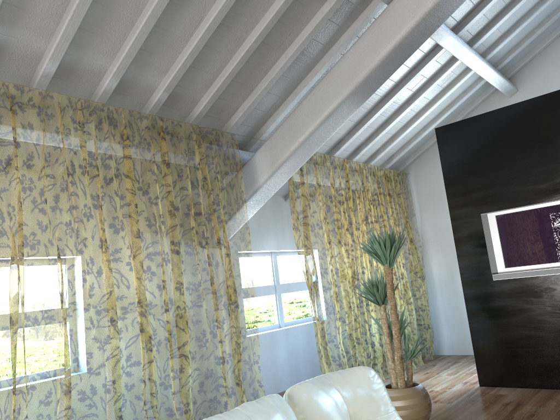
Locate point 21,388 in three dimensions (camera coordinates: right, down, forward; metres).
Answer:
(-3.44, 2.37, 6.45)

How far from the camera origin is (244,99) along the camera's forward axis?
4286 millimetres

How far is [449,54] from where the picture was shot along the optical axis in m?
5.20

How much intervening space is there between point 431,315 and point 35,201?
657 centimetres

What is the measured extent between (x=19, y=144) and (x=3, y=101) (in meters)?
1.02

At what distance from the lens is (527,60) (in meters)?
5.99

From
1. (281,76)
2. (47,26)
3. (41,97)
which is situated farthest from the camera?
(41,97)

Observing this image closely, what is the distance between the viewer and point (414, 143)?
648 cm

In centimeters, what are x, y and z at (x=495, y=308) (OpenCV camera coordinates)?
(204, 94, 461)

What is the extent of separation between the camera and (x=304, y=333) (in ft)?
19.6

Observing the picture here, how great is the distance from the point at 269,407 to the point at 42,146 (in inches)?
296

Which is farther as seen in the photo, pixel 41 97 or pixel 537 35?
pixel 41 97

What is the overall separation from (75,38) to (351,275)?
14169 mm

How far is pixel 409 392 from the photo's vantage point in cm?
372

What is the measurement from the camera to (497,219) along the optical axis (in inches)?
180

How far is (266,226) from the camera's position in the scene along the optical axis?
5806 millimetres

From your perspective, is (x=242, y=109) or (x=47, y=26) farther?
(x=242, y=109)

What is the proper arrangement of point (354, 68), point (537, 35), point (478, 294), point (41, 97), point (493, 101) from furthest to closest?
1. point (41, 97)
2. point (493, 101)
3. point (537, 35)
4. point (478, 294)
5. point (354, 68)

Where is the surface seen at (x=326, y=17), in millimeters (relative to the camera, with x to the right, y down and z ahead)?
(368, -1516, 3814)

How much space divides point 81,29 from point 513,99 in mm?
5255

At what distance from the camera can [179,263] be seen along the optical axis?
41.7 ft

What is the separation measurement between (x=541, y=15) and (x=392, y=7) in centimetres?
275

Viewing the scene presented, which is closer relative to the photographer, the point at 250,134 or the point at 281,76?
the point at 281,76
